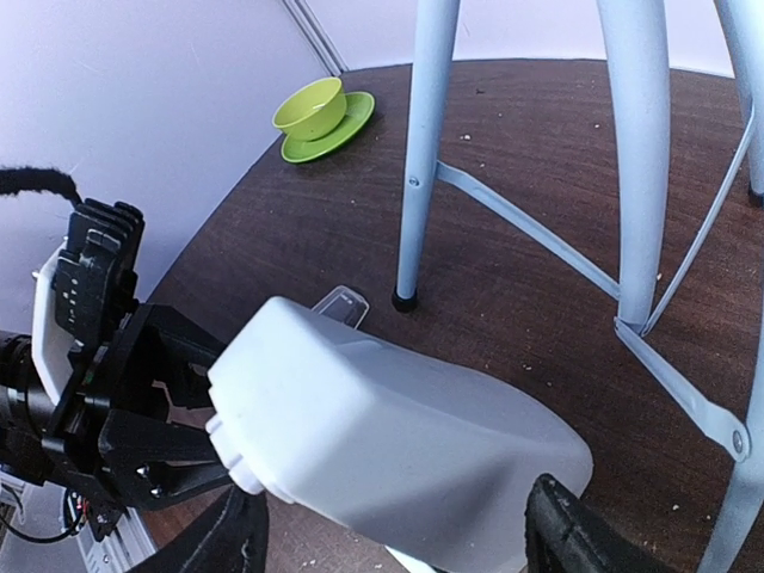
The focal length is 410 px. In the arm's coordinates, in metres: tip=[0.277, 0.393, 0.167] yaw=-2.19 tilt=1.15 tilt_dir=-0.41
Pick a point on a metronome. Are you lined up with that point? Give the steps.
Metronome: pixel (383, 430)
Where the gripper would land if lowered vertically: (394, 500)
Error right in the picture ≈ 0.015 m, after correcting for the viewing angle (in raw pixels, the point is left of the landing spot)
Error up in the picture ≈ 0.007 m
Picture right, in the arm's axes = (cos(yaw), sin(yaw)) = (cos(-2.19), sin(-2.19)) = (-0.580, -0.814)
Picture up, in the arm's axes = (-sin(yaw), cos(yaw)) = (0.814, -0.580)
Move = error right × picture right + error up × picture up = 0.015 × (-0.580, -0.814) + 0.007 × (0.814, -0.580) = (-0.003, -0.016) m
Target = tip + move = (0.277, 0.393) + (-0.003, -0.016) = (0.274, 0.377) m
Distance to move = √((-0.003)² + (-0.016)²) = 0.016 m
Lined up (within 0.02 m)? 0.016 < 0.02, so yes
